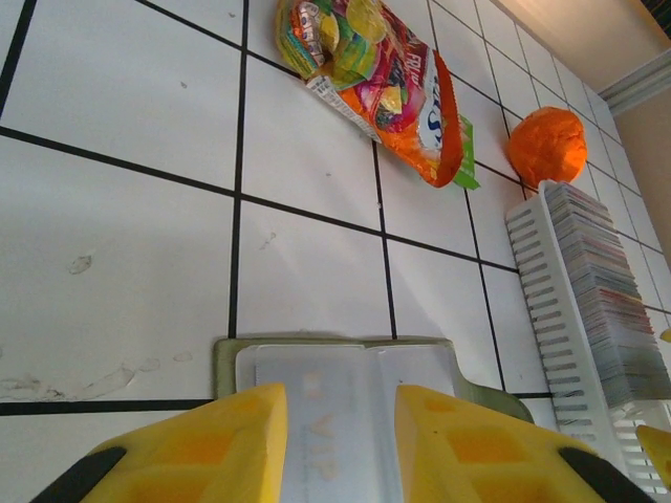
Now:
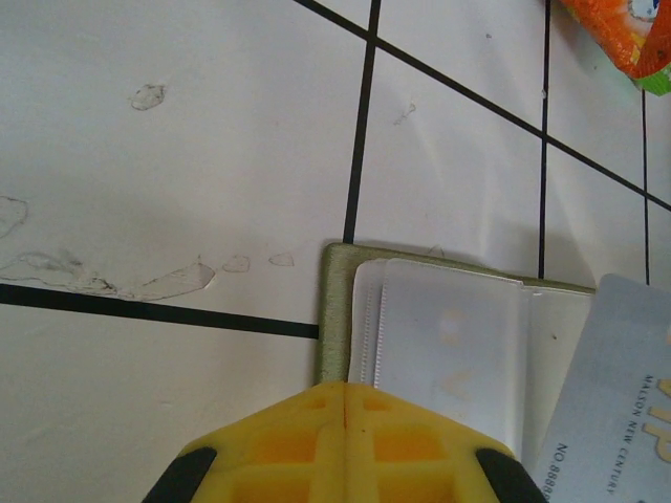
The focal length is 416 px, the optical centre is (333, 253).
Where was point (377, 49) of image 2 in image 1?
[242, 201]
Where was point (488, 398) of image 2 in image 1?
[350, 434]
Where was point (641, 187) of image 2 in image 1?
[474, 256]
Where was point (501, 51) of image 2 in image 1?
[340, 182]
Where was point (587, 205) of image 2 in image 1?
[428, 278]
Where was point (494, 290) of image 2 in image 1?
[346, 354]
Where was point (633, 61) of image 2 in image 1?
[433, 177]
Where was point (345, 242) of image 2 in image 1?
[230, 337]
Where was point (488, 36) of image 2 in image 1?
[327, 174]
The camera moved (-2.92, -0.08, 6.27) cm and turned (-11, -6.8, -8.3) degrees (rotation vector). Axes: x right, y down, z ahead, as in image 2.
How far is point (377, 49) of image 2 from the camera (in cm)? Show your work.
Same point in image 1: (242, 201)
Lens distortion: small
Corrected for the turn = (242, 201) rotated by (11, 6.8, 8.3) degrees = (304, 109)
Parallax in x = 304 − 377 = -73 px
Pixels from centre = 304 − 333 = -29 px
Depth = (focal length × move right − pixels from centre × move ahead) / parallax = (416 × (-2.92) − (-29) × 6.27) / (-73) = (-1214.72 − (-181.83)) / (-73) = -1032.89 / (-73) = 14.1 cm
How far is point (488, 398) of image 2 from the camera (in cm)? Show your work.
Same point in image 1: (350, 434)
Lens distortion: small
Corrected for the turn = (350, 434) rotated by (11, 6.8, 8.3) degrees = (378, 351)
Parallax in x = 378 − 488 = -110 px
Pixels from centre = 378 − 333 = 45 px
Depth = (focal length × move right − pixels from centre × move ahead) / parallax = (416 × (-2.92) − 45 × 6.27) / (-110) = (-1214.72 − 282.15) / (-110) = -1496.87 / (-110) = 13.6 cm
